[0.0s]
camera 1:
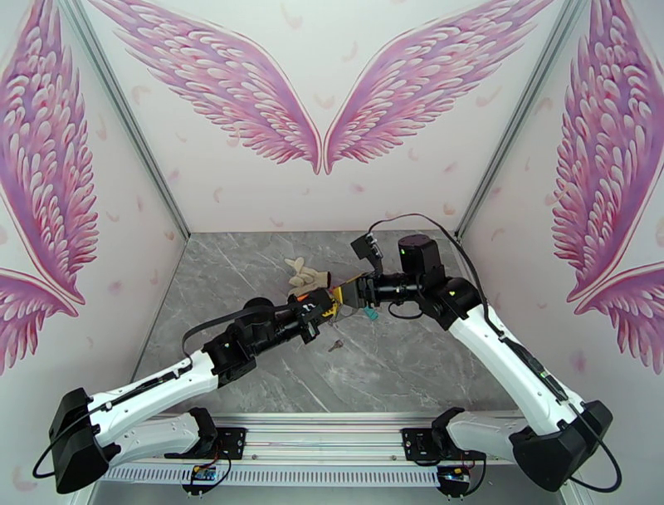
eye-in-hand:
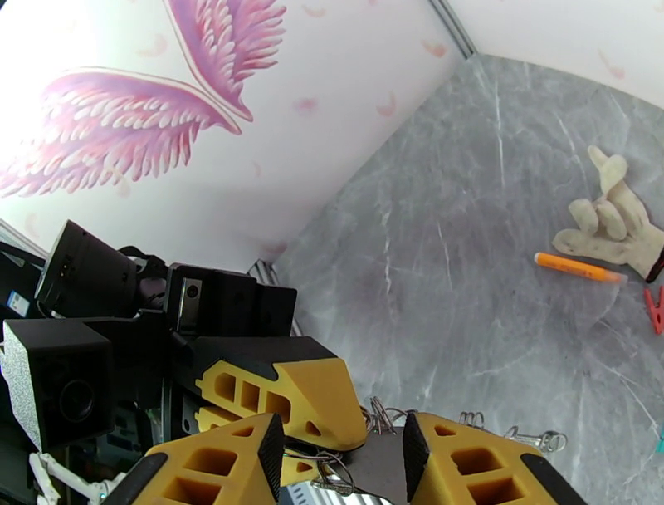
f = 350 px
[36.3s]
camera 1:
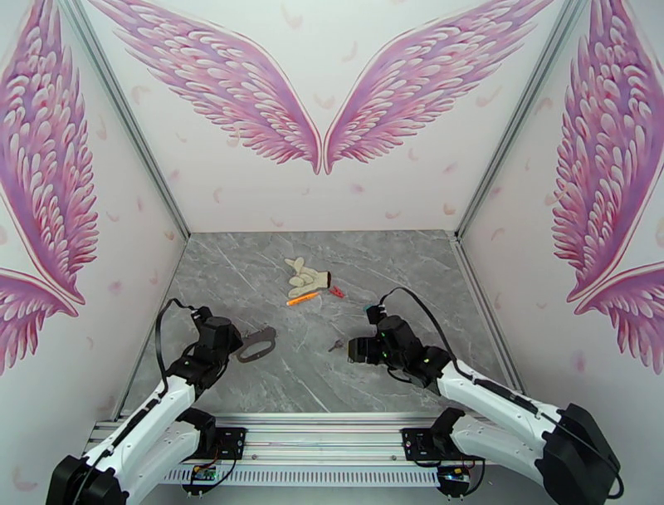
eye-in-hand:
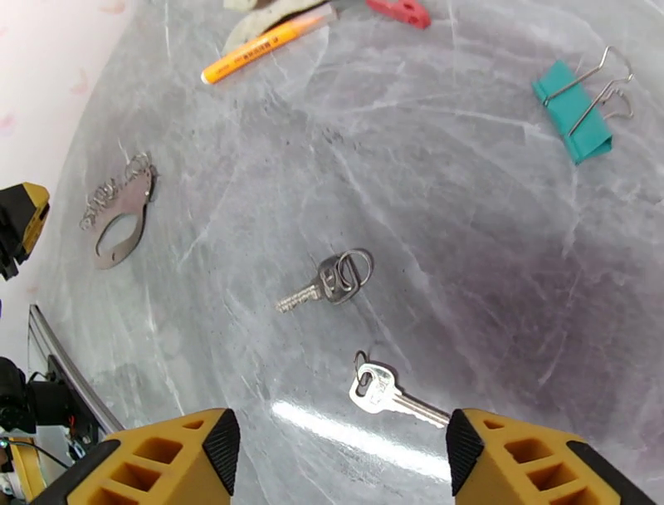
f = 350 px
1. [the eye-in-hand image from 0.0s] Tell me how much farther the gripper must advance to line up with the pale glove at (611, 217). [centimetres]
24.1 cm
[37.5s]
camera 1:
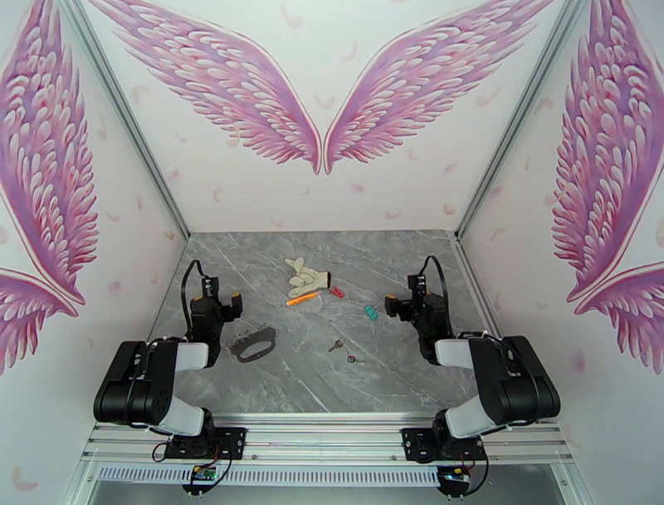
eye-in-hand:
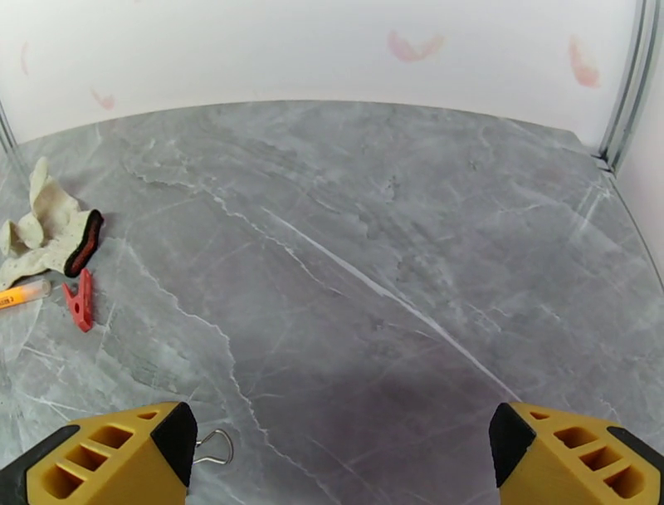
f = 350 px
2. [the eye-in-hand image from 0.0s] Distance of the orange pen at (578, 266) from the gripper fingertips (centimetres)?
37.6 cm
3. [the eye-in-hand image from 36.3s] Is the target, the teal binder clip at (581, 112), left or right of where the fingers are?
Right
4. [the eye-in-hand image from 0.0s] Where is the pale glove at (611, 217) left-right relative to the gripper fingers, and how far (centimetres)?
Right by 31.7 cm
